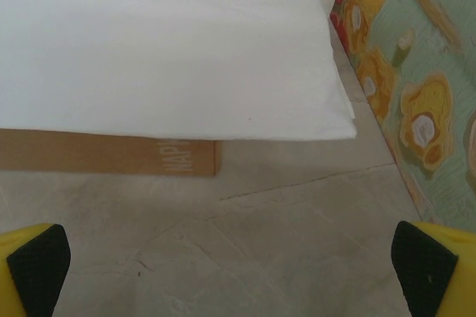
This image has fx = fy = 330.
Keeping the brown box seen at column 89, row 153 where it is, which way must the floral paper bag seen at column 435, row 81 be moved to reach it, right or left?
left
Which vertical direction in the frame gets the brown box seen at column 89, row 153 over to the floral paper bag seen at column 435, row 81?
up
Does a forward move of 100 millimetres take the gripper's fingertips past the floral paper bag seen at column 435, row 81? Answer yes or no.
yes
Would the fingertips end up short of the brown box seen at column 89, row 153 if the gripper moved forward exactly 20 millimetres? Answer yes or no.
yes
